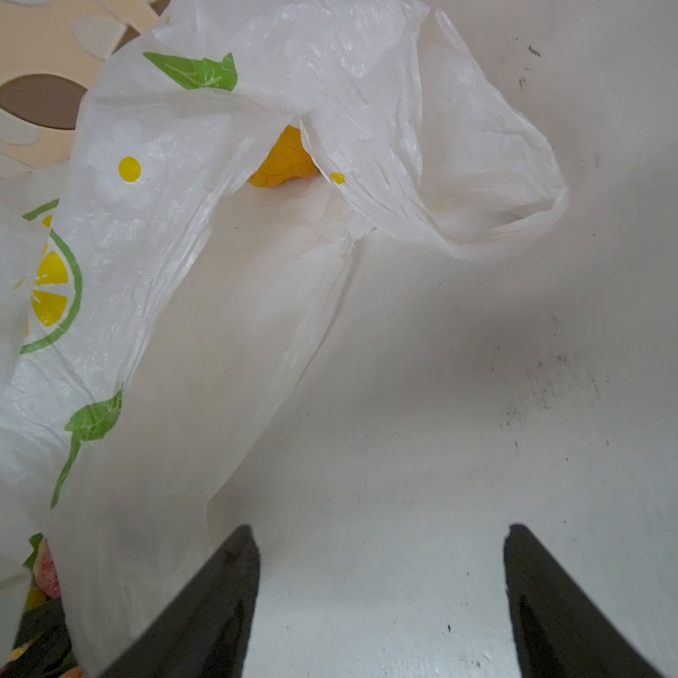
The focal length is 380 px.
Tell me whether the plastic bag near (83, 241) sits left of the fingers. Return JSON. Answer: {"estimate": true}
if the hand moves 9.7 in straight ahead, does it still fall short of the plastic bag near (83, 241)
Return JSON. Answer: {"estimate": false}
